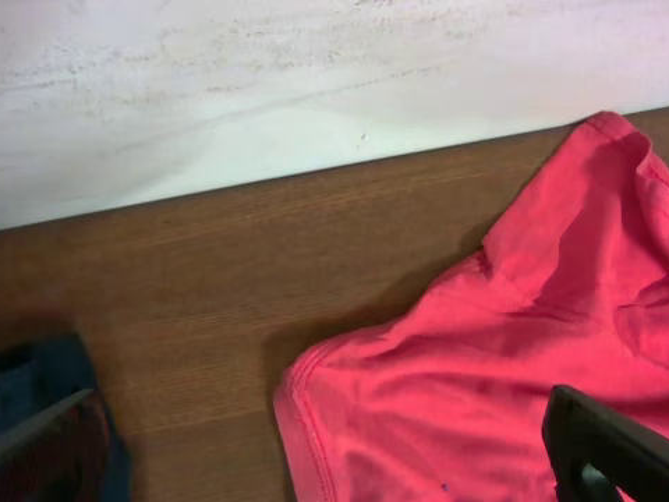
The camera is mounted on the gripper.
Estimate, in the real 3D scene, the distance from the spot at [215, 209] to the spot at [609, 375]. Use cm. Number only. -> 27.4
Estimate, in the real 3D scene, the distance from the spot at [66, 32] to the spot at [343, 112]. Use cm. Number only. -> 14.0
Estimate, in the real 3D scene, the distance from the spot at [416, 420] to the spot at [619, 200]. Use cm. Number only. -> 20.3
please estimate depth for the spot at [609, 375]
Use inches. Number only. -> 11.0
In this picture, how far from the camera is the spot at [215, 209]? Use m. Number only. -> 0.310
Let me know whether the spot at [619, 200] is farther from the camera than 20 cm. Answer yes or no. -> Yes
